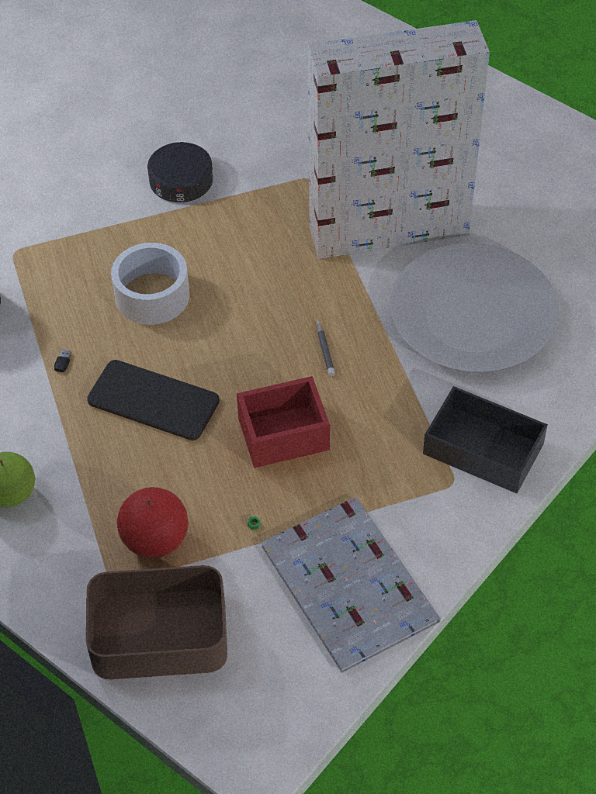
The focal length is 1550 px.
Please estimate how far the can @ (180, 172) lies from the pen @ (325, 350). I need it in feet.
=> 1.1 feet.
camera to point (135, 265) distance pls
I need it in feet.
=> 6.4 feet.
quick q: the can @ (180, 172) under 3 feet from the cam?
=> No.
